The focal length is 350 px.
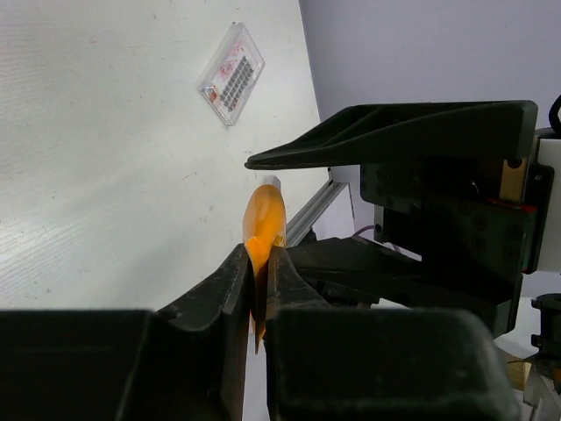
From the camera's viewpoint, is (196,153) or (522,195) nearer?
(522,195)

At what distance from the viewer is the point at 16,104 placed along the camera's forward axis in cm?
23.9

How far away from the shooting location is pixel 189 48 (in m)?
0.370

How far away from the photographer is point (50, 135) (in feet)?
0.846

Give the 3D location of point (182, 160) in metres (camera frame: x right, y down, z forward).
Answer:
(-0.098, -0.057, 0.370)

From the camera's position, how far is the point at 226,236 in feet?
1.436

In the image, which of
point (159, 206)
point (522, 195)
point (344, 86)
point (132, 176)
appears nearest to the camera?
point (522, 195)

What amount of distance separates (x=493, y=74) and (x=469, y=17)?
0.317ft

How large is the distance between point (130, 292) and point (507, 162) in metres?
0.310

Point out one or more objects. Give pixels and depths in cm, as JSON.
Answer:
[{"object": "orange tube", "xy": [265, 219], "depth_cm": 16.1}]

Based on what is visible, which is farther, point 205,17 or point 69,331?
point 205,17

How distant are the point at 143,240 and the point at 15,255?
0.107m

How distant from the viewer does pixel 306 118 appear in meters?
0.603

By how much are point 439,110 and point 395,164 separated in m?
0.045

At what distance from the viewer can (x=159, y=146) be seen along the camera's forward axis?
343mm

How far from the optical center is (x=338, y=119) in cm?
20.5

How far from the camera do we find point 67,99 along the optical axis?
268 millimetres

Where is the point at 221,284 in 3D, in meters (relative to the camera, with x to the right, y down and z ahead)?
(-0.015, 0.020, 0.097)
